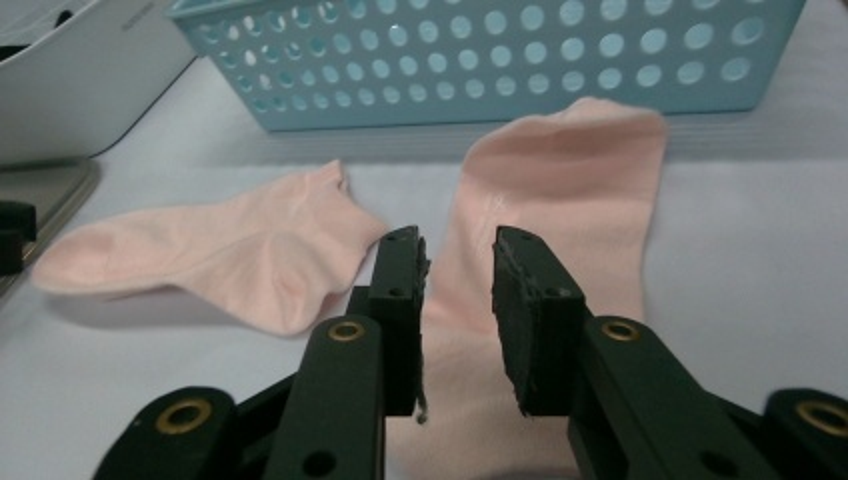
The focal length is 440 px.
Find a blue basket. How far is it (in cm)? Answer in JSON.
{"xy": [335, 65], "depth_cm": 21.9}
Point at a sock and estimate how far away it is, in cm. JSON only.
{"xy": [263, 251], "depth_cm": 20.9}
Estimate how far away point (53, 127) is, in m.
0.308
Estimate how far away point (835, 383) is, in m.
0.115
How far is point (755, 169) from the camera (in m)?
0.164
